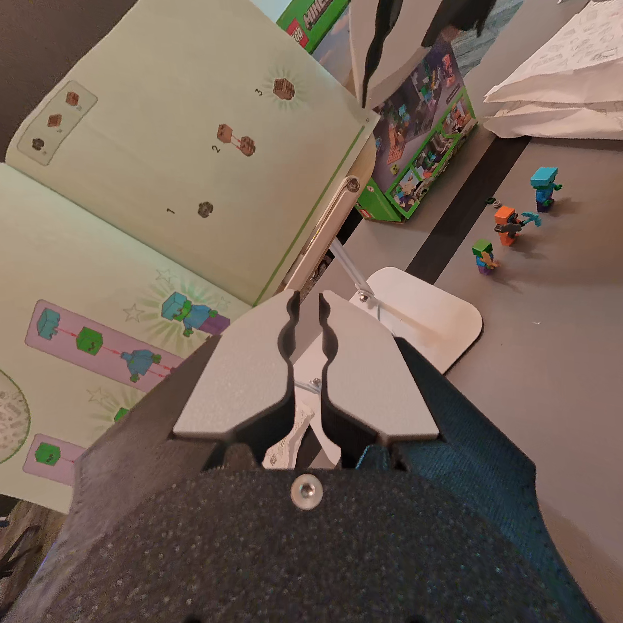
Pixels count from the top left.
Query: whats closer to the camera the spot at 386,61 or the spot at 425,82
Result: spot at 386,61
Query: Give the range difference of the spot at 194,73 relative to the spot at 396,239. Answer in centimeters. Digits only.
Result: -21.0
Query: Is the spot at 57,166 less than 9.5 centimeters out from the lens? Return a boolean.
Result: false
